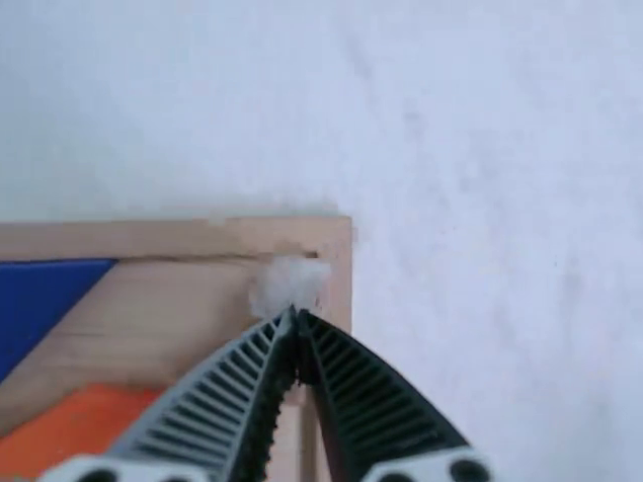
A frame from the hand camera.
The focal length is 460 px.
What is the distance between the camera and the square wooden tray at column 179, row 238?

I'd estimate 11.6cm.

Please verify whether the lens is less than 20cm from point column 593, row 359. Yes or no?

Yes

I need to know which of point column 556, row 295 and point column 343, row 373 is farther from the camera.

Point column 556, row 295 is the farther one.

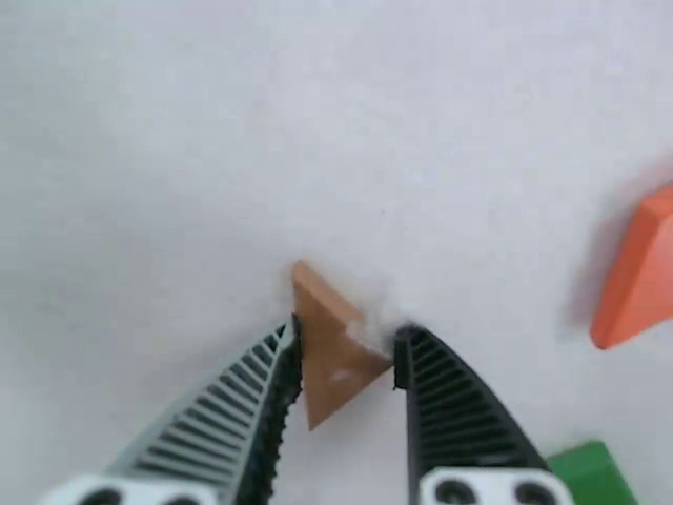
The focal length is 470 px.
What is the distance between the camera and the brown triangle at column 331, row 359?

I'd estimate 11.7cm.

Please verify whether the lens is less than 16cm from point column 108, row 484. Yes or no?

Yes

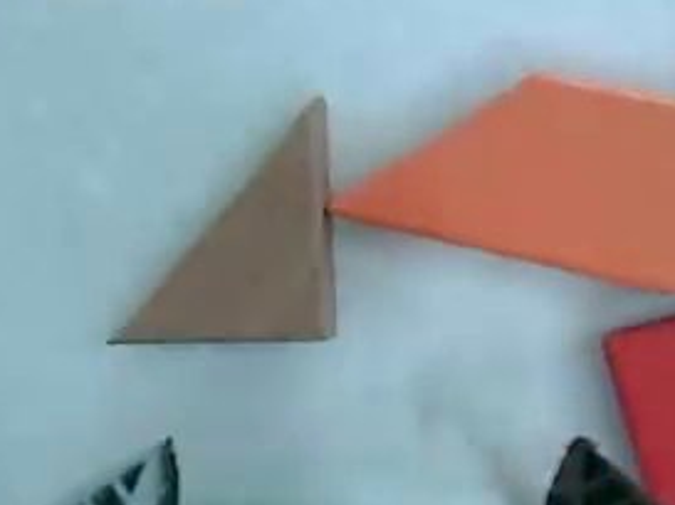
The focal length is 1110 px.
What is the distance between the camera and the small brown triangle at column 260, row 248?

I'd estimate 16.5cm.

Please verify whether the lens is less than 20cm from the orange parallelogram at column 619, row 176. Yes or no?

Yes

